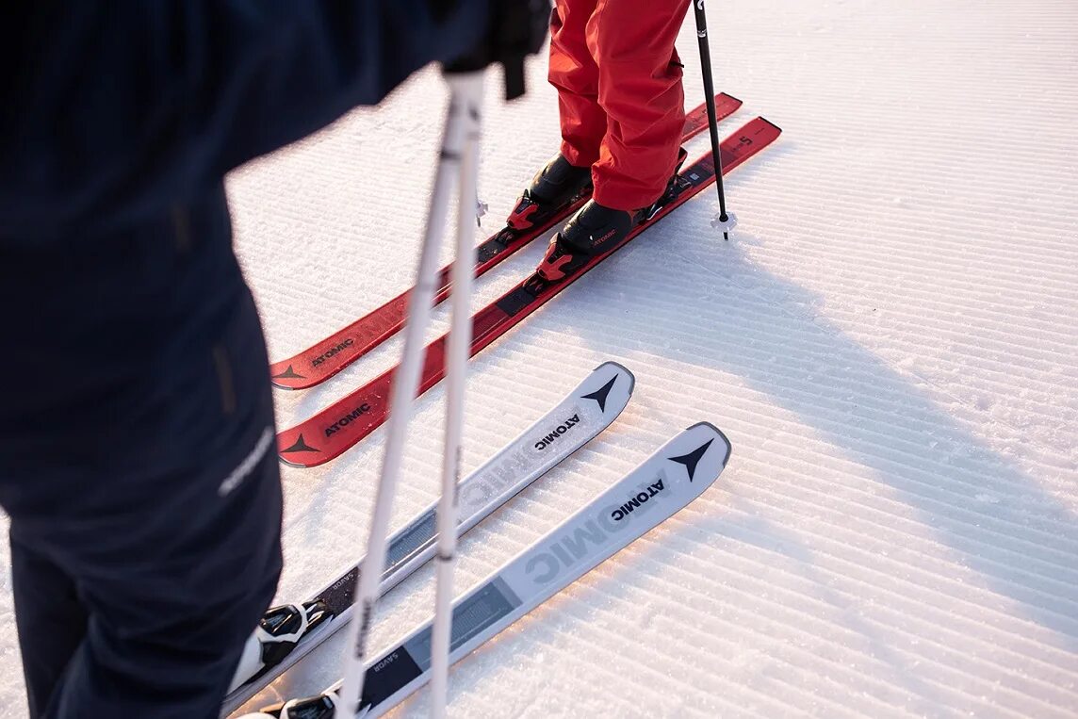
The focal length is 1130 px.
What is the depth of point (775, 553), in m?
2.211
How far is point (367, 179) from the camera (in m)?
3.382
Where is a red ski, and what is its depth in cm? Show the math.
Position in the image: (493, 320)
Endpoints: (285, 463), (773, 126)
Span in the image = √((773 − 285)² + (463 − 126)²) = 593 px
Actual span ≈ 140.0 cm
Distance = focal length × actual span / span in the image = 1130 × 140.0 / 593 = 266.8 cm
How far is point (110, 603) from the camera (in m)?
1.592
